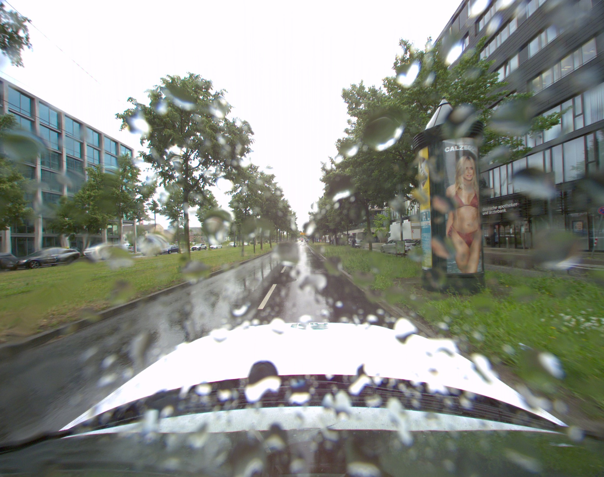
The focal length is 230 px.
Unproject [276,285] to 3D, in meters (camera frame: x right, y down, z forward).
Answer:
(-1.06, 1.67, 7.89)

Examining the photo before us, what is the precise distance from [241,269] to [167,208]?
22.8 meters

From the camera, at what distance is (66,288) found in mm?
7908

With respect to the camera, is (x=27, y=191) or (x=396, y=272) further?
(x=27, y=191)

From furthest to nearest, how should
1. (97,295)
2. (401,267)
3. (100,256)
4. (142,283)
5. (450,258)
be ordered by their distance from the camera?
(100,256) > (401,267) > (142,283) > (97,295) > (450,258)

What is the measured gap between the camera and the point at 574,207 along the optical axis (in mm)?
16180

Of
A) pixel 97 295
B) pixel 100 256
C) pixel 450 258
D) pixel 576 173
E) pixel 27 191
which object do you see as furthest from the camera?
pixel 100 256

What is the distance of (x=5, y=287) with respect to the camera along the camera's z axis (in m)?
8.39

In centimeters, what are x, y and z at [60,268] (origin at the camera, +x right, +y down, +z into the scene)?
(-1723, 214, 1581)

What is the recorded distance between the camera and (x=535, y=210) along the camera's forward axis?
19.1m

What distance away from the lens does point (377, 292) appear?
646 cm

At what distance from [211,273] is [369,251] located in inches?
583

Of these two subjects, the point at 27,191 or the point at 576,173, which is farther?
the point at 27,191

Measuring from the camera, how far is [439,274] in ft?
19.6

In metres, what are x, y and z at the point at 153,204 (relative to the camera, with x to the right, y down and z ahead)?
(-19.87, -4.22, 29.44)

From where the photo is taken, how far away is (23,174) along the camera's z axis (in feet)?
71.0

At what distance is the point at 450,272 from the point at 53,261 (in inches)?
1140

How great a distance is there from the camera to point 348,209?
21.1 meters

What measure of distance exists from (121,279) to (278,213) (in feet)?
78.0

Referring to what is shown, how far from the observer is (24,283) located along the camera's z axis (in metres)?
9.27

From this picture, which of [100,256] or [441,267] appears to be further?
[100,256]

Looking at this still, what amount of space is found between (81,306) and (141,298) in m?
1.12

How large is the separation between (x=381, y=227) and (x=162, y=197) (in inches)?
1885
